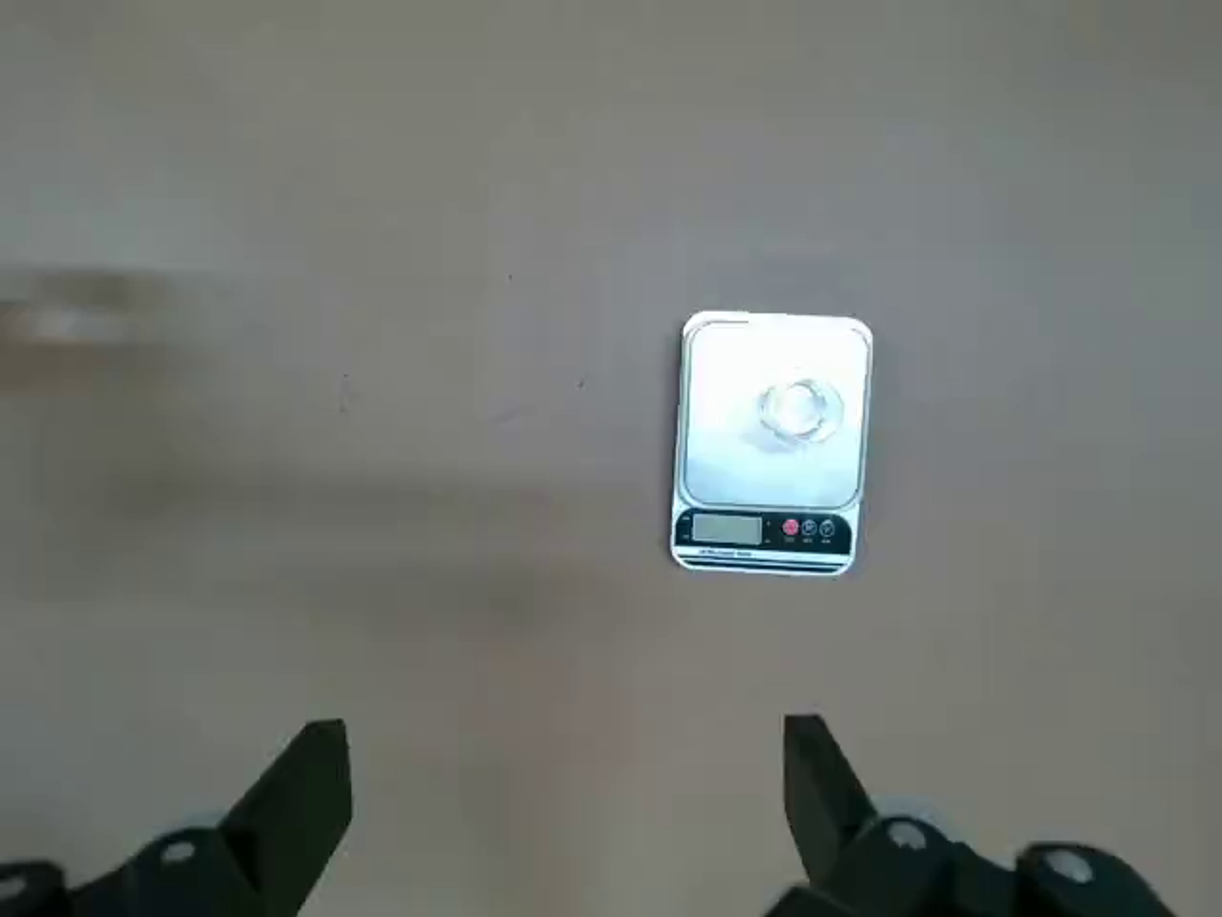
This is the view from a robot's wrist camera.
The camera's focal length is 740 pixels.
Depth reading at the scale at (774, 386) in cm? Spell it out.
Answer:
Fifty-seven centimetres
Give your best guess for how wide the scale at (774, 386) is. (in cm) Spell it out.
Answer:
Fourteen centimetres
